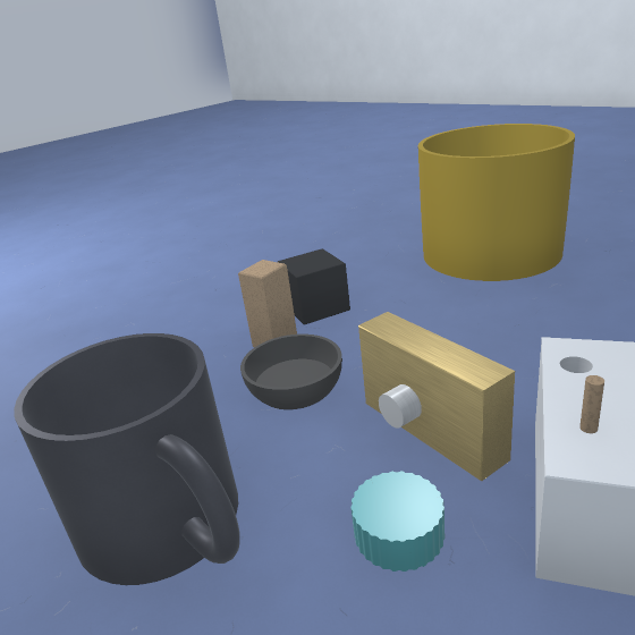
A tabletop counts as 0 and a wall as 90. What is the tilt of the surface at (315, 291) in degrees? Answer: 90
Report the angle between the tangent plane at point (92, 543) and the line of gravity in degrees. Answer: 0
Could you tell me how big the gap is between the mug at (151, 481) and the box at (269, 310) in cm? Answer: 10.6
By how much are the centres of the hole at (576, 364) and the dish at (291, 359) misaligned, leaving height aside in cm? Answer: 15.7
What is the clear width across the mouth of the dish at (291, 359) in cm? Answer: 5.7
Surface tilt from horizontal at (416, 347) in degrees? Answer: 1
